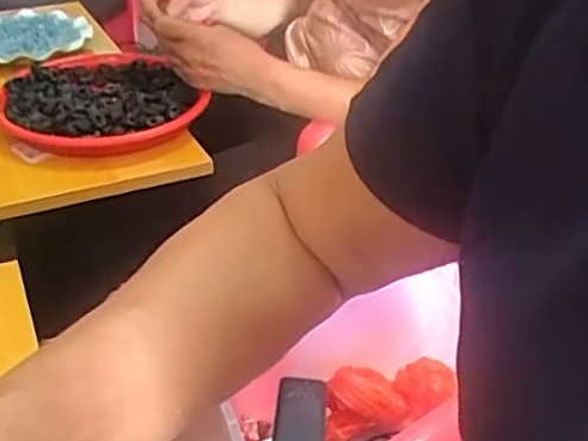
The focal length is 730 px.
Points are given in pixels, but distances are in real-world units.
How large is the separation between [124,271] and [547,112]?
0.773 meters

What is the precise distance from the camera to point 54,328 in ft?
3.088

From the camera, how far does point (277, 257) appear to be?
0.355 m

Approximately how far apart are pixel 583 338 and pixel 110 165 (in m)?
0.601

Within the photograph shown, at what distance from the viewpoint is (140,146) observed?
29.62 inches

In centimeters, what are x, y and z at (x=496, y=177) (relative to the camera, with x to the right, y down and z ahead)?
(6.8, -1.5, 25.1)

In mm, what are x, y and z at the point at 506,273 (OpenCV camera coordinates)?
(69, 17, 241)

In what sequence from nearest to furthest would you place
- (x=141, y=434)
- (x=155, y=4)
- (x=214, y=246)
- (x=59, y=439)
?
(x=59, y=439) → (x=141, y=434) → (x=214, y=246) → (x=155, y=4)

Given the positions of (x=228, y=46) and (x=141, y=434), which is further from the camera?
(x=228, y=46)

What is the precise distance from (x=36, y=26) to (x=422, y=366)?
686 millimetres

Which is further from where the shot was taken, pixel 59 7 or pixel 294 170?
pixel 59 7

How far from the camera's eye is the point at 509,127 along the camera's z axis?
250 mm

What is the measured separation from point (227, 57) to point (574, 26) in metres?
0.583

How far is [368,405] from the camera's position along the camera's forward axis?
2.667ft

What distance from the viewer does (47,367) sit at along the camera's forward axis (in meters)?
0.273

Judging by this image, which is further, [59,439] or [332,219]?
[332,219]

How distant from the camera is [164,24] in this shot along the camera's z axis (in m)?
0.775

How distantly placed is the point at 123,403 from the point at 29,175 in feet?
1.665

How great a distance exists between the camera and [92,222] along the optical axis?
0.845m

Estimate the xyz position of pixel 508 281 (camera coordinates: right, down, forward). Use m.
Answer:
(0.069, 0.020, 0.239)

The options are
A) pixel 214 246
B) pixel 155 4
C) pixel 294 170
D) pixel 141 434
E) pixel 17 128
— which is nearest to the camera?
pixel 141 434

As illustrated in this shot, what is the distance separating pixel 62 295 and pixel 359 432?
0.404 meters

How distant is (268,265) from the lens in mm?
351
